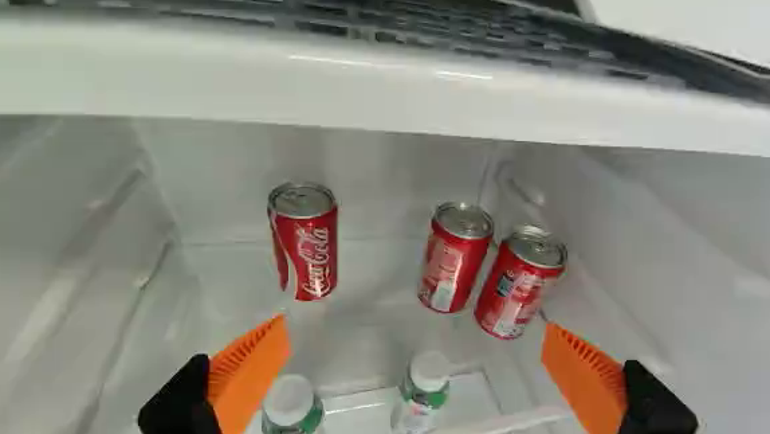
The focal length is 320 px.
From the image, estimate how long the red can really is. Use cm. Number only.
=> 10.9
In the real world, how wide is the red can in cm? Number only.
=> 5.4
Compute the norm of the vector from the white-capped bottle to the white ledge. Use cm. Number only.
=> 28.4
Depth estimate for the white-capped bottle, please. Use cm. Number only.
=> 27.1
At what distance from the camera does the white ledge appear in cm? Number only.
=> 6.9
